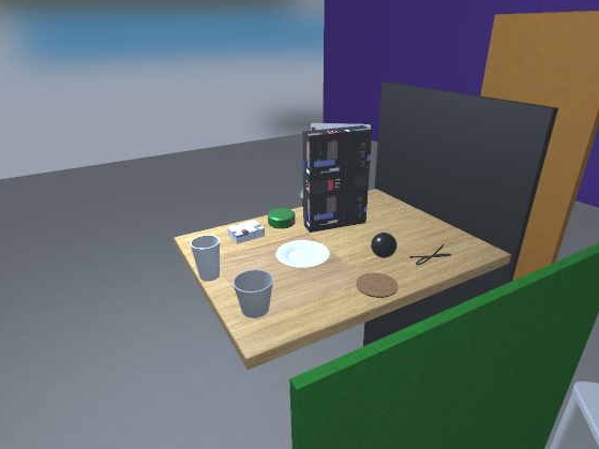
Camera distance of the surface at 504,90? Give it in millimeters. 2017 mm
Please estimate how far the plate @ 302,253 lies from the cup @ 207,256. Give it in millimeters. 266 mm
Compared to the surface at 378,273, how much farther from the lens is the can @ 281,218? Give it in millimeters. 224 mm
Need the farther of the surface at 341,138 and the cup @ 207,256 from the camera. The surface at 341,138
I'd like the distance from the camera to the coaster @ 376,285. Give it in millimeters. 942 mm
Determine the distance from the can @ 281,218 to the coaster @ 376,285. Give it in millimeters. 392 mm
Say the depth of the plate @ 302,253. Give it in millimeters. 1081 mm
